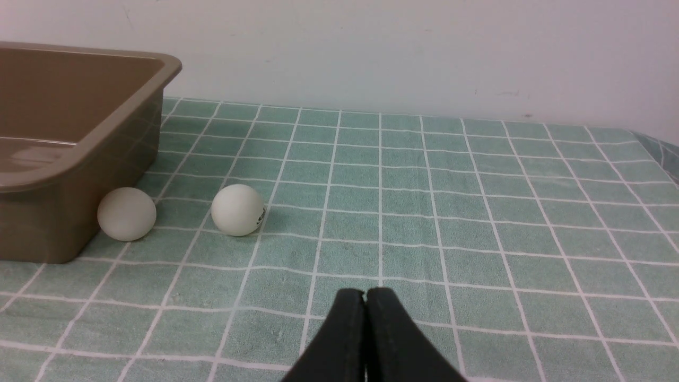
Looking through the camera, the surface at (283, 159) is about 484 mm away.
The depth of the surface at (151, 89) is 383 mm.
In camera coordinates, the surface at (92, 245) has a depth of 364 mm.
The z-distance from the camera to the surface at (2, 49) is 444 mm.
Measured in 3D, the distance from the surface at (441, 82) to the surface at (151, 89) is 324 mm.
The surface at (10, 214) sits 306 mm from the camera.
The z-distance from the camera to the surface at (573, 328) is 318 mm.
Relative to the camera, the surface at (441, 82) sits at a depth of 564 mm.
